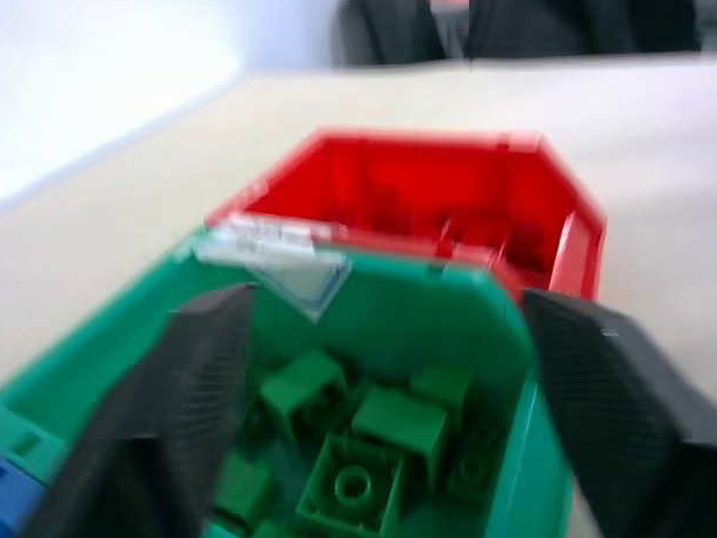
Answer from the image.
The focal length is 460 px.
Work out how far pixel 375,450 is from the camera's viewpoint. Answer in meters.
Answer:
From where the picture was taken, pixel 375,450 is about 0.181 meters away.
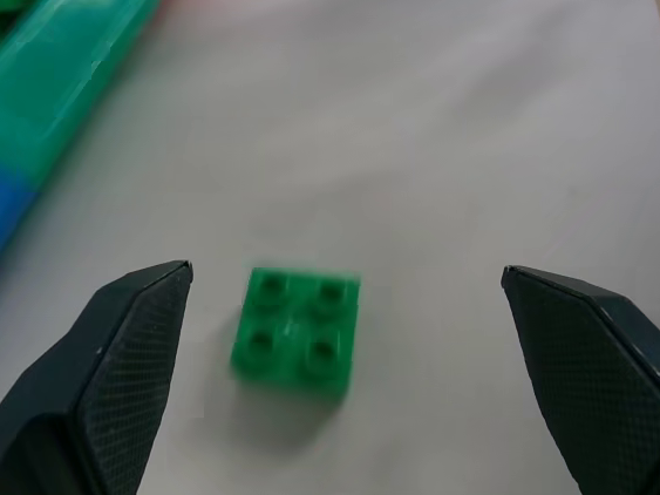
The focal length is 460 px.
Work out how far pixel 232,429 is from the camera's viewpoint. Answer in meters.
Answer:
From where the picture was taken, pixel 232,429 is about 0.130 meters away.
